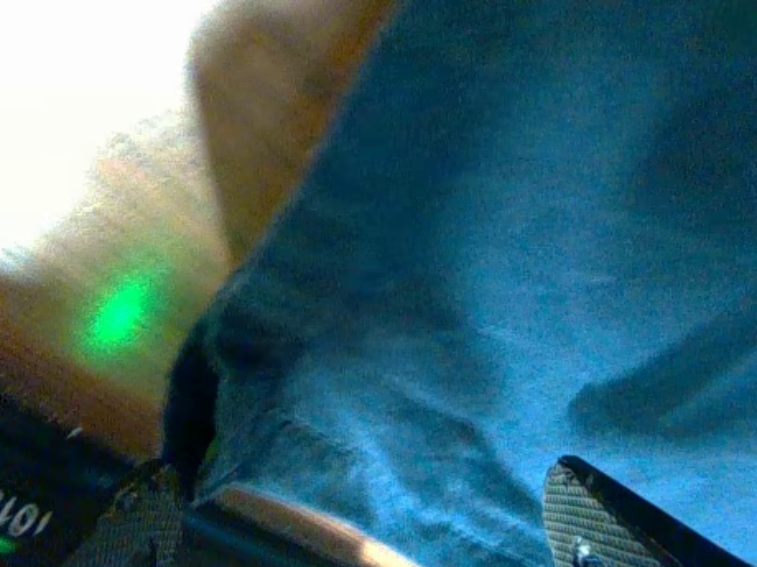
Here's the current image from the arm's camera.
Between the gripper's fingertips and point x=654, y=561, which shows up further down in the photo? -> Point x=654, y=561.
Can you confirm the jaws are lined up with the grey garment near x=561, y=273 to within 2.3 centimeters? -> Nope.
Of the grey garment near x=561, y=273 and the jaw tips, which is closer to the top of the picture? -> The grey garment near x=561, y=273.
